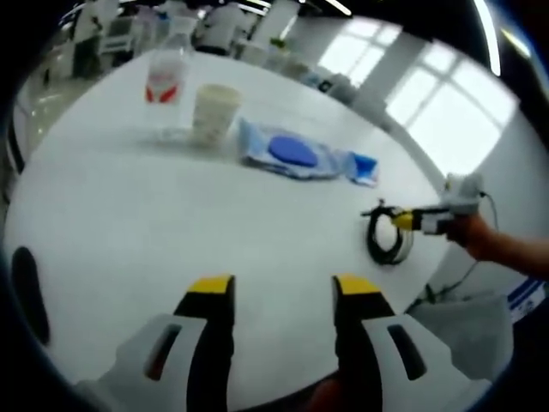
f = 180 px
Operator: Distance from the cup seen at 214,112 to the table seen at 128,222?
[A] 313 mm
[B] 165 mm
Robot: B
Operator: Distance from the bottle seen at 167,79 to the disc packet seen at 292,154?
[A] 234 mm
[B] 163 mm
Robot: A
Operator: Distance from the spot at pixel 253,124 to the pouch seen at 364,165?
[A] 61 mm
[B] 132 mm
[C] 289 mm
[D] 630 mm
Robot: C
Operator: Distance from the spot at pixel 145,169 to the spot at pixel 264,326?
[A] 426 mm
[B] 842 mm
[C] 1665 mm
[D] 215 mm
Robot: D
